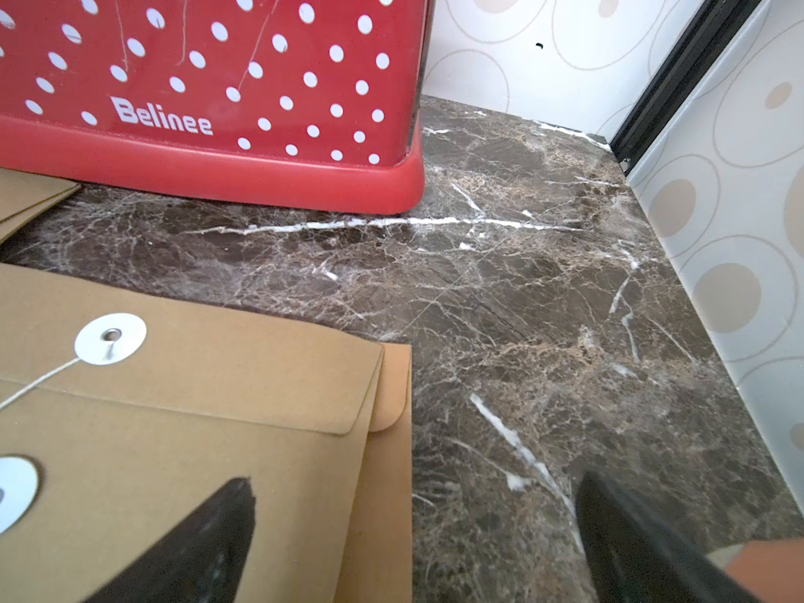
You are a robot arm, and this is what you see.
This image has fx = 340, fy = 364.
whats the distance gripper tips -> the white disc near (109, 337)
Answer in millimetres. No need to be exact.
155
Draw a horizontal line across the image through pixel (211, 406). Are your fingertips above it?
no
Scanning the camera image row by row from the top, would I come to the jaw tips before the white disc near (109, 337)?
no
